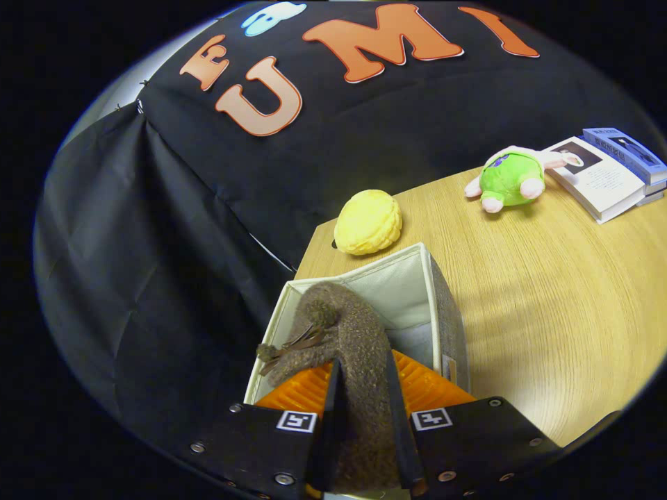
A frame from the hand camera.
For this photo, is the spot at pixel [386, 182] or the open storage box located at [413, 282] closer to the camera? open storage box located at [413, 282]
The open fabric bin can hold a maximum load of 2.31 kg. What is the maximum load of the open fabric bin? The fabric bin can hold a maximum load of 2.31 kg.
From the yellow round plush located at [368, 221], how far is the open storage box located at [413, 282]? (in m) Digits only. 0.249
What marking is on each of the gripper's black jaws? Each one has a square black-and-white marker tag on it.
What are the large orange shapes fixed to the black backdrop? Letters
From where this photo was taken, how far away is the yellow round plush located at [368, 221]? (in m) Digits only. 0.451
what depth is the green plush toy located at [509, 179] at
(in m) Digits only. 0.282
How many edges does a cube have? Twelve edges
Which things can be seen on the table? Storage bin, two plush toys, books
